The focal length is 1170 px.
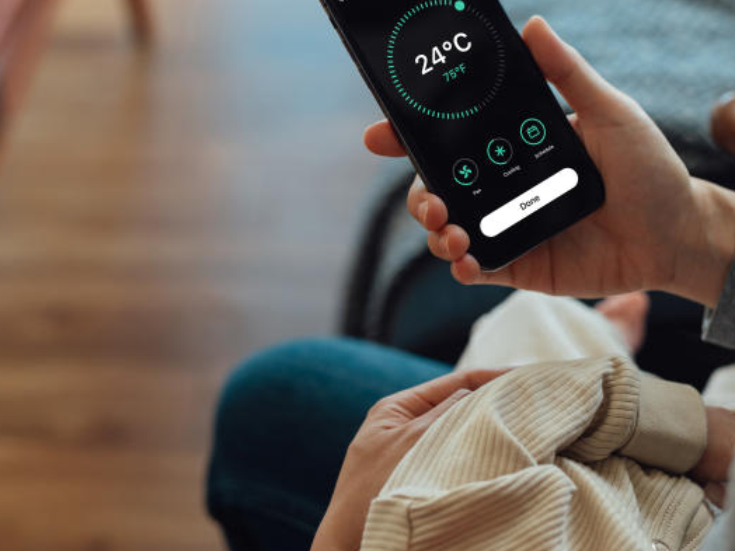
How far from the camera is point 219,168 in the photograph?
1.75 meters

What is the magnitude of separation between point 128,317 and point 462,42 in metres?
0.96

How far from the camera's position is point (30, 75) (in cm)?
150

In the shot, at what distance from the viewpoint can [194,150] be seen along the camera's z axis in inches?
70.1

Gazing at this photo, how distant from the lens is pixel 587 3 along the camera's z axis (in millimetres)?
1114

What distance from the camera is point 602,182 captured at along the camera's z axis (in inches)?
29.3

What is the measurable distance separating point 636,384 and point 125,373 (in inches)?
38.6

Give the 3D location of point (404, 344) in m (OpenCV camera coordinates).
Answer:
(0.03, 0.06, 1.01)

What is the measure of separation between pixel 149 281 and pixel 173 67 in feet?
1.44

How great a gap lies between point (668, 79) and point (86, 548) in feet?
2.77

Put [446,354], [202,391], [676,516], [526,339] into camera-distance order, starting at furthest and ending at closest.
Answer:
[202,391]
[446,354]
[526,339]
[676,516]

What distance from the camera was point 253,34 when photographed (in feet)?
6.34

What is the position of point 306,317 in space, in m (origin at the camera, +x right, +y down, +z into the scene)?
(-0.08, 0.06, 1.57)

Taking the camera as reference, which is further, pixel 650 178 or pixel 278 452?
pixel 278 452

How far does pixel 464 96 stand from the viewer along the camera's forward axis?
73cm

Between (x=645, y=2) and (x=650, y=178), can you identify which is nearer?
(x=650, y=178)

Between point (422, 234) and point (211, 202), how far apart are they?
75cm

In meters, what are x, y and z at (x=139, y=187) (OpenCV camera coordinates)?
(-0.34, -0.13, 1.74)

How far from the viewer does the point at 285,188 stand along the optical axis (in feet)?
5.65

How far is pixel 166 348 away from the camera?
1.55 m

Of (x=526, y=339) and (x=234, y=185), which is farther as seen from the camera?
(x=234, y=185)

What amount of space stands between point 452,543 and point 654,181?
10.9 inches

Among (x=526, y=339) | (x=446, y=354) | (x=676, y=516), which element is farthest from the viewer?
(x=446, y=354)
